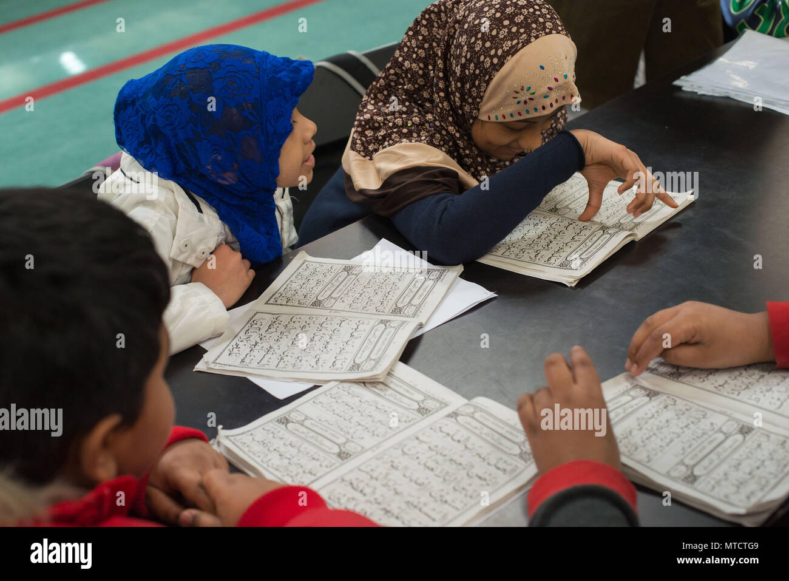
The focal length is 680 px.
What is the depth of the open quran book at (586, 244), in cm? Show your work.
Edge pixels: (478, 260), (694, 196)
Physical span ≈ 39.1 cm
Span in pixels = √((694 − 478)² + (260 − 196)²) = 225 px
Depth = focal length × physical span / span in pixels = 680 × 39.1 / 225 = 118.2 cm
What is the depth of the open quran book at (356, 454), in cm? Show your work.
Edge pixels: (217, 438), (535, 475)
Physical span ≈ 36.0 cm
Span in pixels = √((535 − 217)² + (475 − 438)²) = 320 px
Depth = focal length × physical span / span in pixels = 680 × 36.0 / 320 = 76.5 cm
